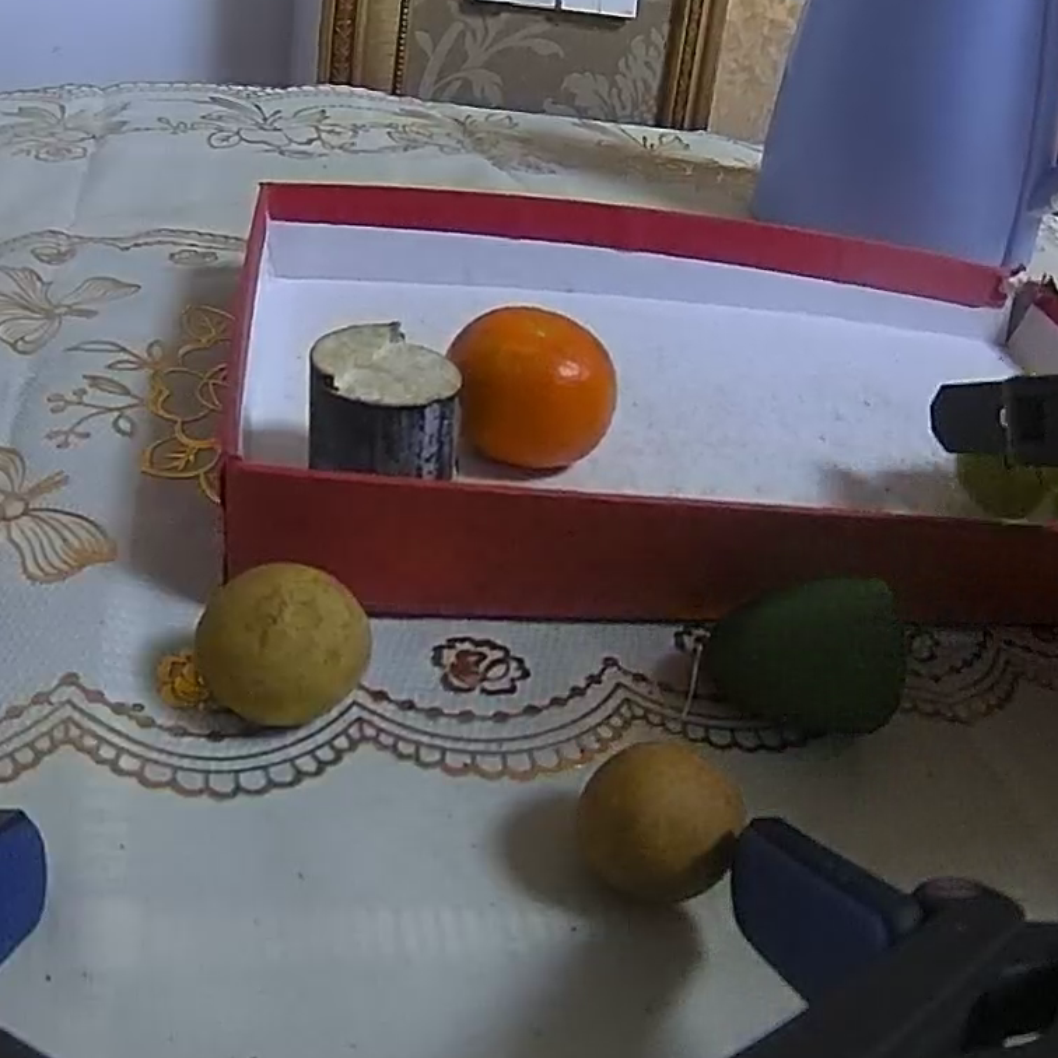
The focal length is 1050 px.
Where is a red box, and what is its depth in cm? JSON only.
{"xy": [781, 367], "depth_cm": 33.0}
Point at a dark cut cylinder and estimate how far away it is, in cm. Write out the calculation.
Pixel: (385, 398)
Edges: (309, 395), (458, 403)
Size in pixels = √((458 - 309)² + (403 - 395)²) = 149 px
Actual size ≈ 3.2 cm
Depth = focal length × actual size / size in pixels = 1050 × 3.2 / 149 = 22.6 cm
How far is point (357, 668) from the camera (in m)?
0.178
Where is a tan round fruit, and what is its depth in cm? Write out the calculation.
Pixel: (283, 638)
Edges: (208, 688), (354, 600)
Size in pixels = √((354 - 208)² + (688 - 600)²) = 170 px
Actual size ≈ 2.9 cm
Depth = focal length × actual size / size in pixels = 1050 × 2.9 / 170 = 17.9 cm
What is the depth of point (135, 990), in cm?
13.7
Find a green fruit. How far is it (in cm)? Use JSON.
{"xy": [805, 657], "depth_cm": 18.2}
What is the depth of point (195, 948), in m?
0.144
